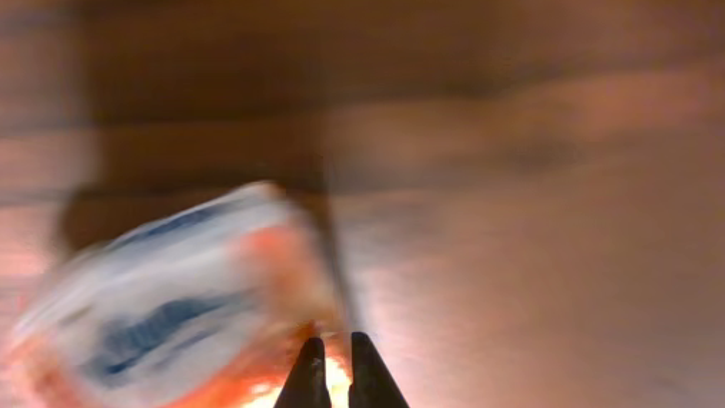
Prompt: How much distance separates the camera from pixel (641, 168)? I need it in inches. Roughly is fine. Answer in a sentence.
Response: Pixel (641, 168) has a depth from the camera of 5 in.

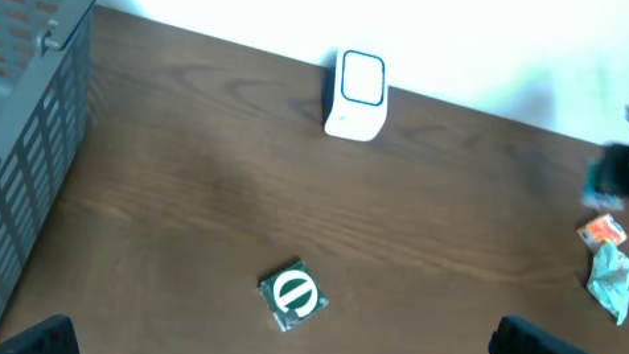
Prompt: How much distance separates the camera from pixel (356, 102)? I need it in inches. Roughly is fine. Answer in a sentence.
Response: Pixel (356, 102) has a depth from the camera of 26 in.

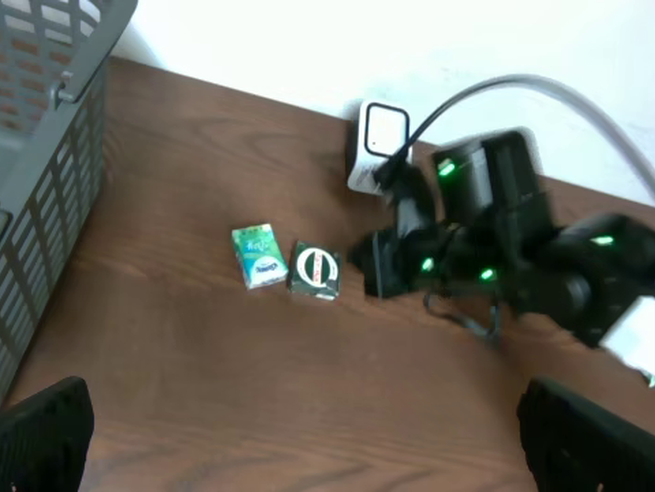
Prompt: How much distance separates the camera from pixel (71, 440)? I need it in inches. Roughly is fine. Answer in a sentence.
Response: Pixel (71, 440) has a depth from the camera of 3 in.

